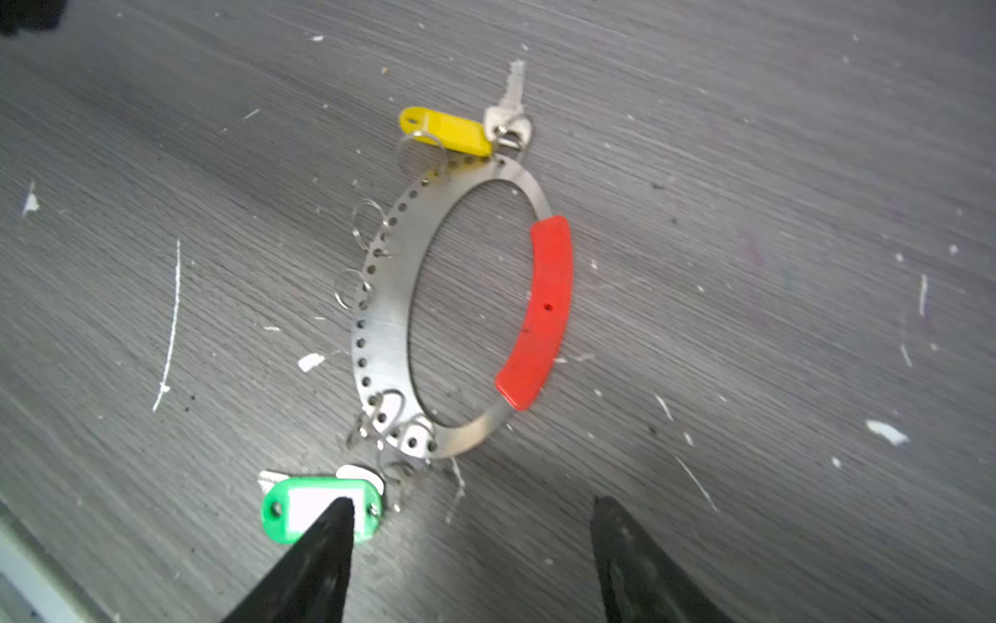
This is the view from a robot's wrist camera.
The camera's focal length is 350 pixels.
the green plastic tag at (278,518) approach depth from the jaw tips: 3.0 centimetres
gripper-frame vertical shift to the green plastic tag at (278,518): down by 4.3 centimetres
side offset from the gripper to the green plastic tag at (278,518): left by 7.7 centimetres
